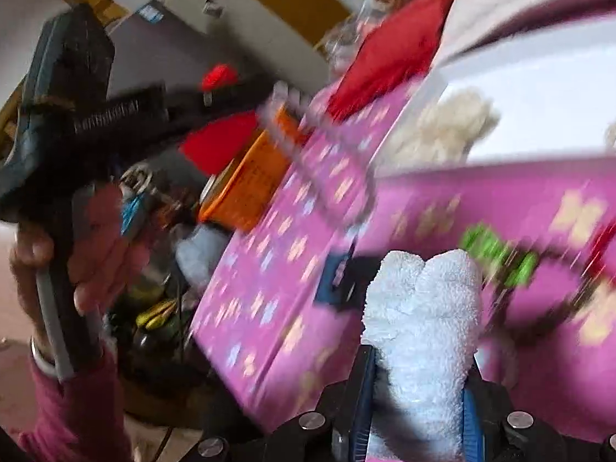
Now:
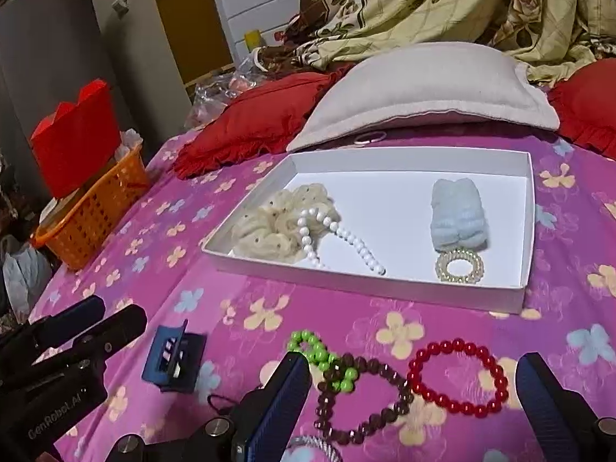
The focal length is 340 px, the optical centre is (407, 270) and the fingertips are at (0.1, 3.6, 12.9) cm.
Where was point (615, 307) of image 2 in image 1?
out of view
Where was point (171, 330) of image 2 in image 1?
[340, 257]
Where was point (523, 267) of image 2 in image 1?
out of view
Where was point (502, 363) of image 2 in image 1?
out of view
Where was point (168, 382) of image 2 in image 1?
[341, 304]
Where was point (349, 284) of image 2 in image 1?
[520, 173]
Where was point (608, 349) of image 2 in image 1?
out of view
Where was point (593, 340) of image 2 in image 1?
out of view
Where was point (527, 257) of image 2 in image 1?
out of view
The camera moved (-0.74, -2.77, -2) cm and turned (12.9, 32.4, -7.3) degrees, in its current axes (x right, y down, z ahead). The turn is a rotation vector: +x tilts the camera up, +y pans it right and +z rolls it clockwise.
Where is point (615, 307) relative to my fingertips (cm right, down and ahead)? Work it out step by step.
In image 1: out of view, so can't triangulate
Depth ≈ 23.8 cm
Right of the camera ≈ 16.9 cm
Down from the camera ≈ 3.0 cm
Offset = (right, down, depth) − fingertips = (16.9, 3.0, 23.8) − (0.1, 3.6, 12.9) = (16.8, -0.6, 10.9) cm
Would closing now pinch that exact spot? no
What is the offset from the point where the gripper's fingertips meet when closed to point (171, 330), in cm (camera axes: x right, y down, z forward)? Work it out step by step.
In image 1: (340, 257)
Lens distortion: too large to triangulate
Depth ≈ 26.4 cm
Right of the camera ≈ -22.6 cm
Down from the camera ≈ 5.8 cm
Offset = (right, down, depth) − fingertips = (-22.6, 5.8, 26.4) − (0.1, 3.6, 12.9) = (-22.7, 2.2, 13.5) cm
Would closing now pinch that exact spot? no
